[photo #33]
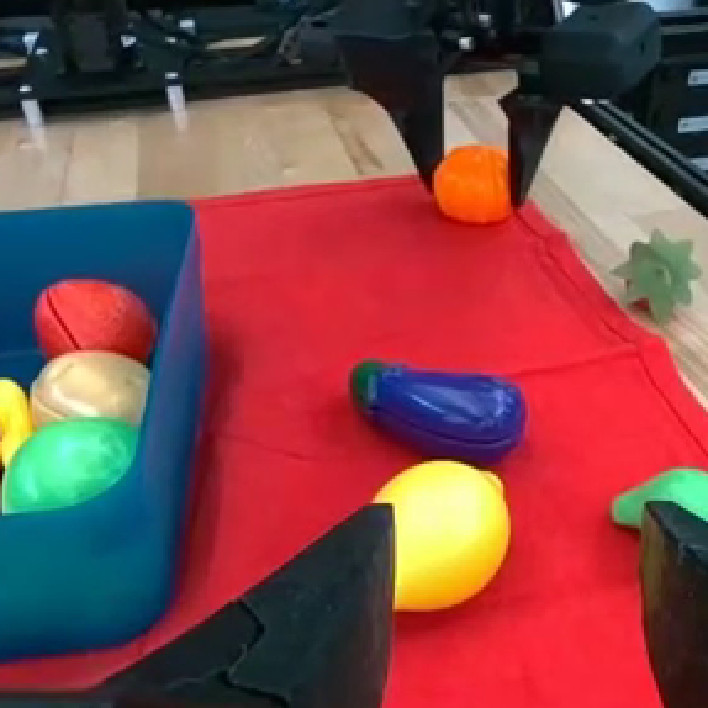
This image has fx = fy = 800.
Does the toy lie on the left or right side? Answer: right
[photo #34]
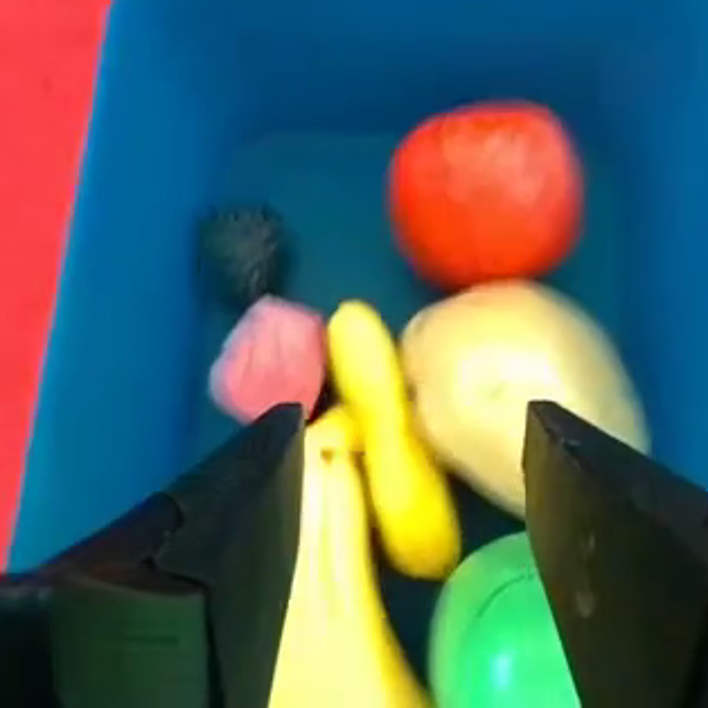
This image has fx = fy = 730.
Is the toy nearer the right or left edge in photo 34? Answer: right
